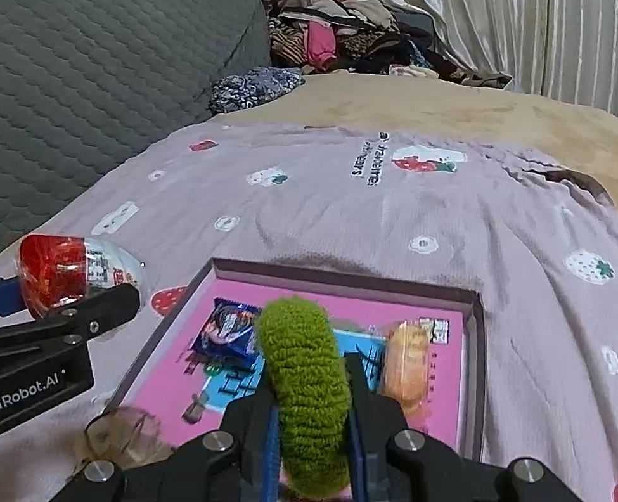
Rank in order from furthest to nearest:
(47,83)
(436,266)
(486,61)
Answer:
(486,61) > (47,83) > (436,266)

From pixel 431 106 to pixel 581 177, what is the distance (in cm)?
58.3

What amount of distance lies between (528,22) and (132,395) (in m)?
2.630

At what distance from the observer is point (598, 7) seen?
156.0 cm

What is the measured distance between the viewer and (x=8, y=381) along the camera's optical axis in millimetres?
88

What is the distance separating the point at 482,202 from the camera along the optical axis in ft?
1.764

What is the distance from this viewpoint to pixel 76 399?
12.39 inches

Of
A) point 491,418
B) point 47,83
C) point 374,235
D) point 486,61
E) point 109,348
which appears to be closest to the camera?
point 491,418

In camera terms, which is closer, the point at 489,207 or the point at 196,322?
the point at 196,322

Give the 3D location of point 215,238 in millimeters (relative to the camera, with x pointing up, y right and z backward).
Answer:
(17, -128, -521)

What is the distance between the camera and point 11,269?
0.484m

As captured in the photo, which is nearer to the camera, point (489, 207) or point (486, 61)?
point (489, 207)

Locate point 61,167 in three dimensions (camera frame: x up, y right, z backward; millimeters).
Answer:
(187, -538, -709)

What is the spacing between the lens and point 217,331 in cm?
35.8

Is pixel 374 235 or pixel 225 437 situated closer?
pixel 225 437

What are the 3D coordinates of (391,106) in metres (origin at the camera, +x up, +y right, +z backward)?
(0.416, 0.235, -1.049)

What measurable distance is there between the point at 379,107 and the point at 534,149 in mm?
489

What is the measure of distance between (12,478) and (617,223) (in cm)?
83.1

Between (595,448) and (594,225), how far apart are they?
1.240ft

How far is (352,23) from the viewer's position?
162.7cm

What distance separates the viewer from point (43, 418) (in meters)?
0.291

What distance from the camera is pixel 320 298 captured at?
419 millimetres

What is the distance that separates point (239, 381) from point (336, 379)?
0.899 ft
